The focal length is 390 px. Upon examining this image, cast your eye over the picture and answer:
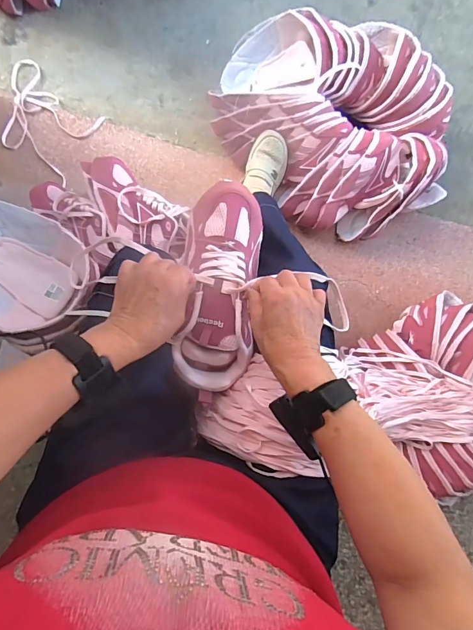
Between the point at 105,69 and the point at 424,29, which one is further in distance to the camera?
the point at 424,29

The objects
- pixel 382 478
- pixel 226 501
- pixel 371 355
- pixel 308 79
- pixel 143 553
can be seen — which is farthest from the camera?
pixel 308 79

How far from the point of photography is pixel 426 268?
3.212ft

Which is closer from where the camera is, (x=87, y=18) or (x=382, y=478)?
(x=382, y=478)

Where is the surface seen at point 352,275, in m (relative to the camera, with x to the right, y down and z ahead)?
(0.276, -0.093, 0.940)

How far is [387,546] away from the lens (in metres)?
0.29

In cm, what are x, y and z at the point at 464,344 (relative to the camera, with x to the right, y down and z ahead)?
(45.8, 5.9, 79.5)

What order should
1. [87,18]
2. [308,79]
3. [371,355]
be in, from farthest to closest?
[87,18], [308,79], [371,355]

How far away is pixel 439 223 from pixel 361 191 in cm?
28.9

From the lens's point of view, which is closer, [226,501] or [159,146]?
[226,501]

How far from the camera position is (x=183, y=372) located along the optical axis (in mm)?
459

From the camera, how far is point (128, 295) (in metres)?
0.39

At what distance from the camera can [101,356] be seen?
342 millimetres

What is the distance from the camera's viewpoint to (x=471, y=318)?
0.82 m

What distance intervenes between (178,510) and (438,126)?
1.01m

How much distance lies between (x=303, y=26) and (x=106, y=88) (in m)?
0.49

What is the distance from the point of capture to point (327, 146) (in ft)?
2.80

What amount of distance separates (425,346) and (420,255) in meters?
0.29

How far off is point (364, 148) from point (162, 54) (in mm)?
588

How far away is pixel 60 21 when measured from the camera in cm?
100.6

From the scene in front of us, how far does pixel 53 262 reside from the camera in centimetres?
60.4

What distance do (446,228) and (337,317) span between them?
1.271ft

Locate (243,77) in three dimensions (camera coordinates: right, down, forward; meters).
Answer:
(0.016, -0.557, 0.920)
